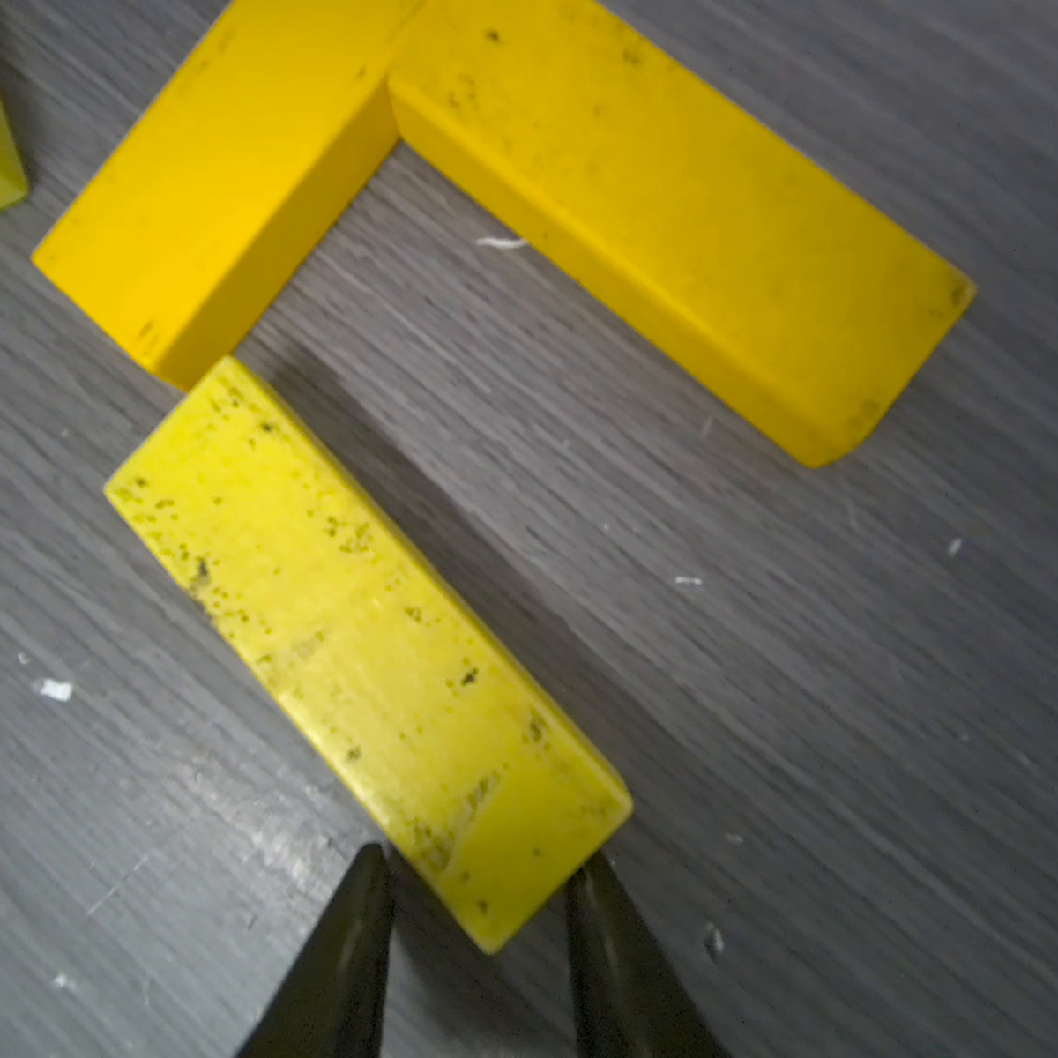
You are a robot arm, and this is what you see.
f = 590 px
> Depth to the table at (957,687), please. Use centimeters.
That's 9.3 centimeters.
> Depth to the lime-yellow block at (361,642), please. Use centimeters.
That's 8.7 centimeters.
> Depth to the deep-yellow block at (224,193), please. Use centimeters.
That's 9.6 centimeters.
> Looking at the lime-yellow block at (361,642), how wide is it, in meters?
Probably around 0.029 meters.
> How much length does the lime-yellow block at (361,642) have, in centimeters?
It's about 8.6 centimeters long.
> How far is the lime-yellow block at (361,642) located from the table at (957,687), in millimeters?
Just about 93 millimeters.
